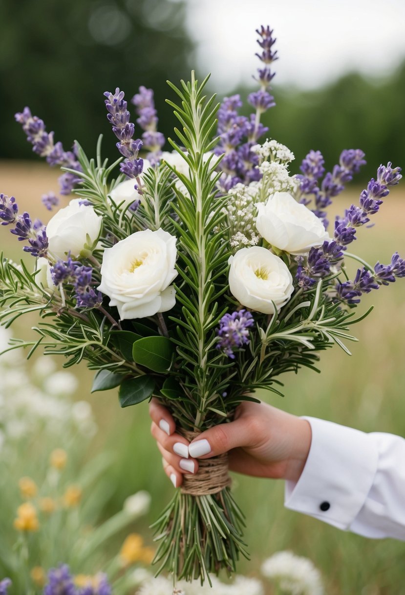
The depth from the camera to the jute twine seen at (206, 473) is 28.8 in.
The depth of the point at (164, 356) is 25.4 in.
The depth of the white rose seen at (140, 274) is 24.2 in.
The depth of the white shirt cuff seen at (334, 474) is 32.2 in.
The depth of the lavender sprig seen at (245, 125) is 28.7 in.
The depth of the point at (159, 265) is 24.0 in.
